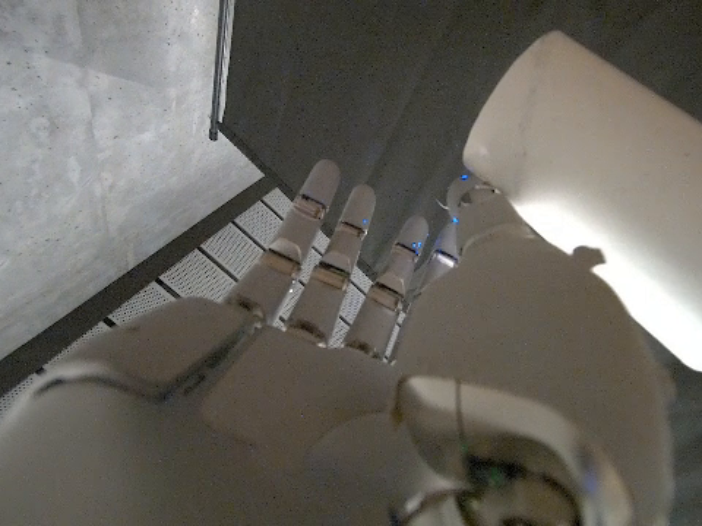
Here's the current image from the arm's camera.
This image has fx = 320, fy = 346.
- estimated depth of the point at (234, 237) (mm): 1486
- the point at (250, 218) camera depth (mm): 1564
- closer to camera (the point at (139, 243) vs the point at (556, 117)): point at (556, 117)
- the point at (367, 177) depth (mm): 707
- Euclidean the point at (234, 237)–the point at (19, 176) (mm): 809
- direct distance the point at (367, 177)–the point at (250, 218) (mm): 989
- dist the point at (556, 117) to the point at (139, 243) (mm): 1346
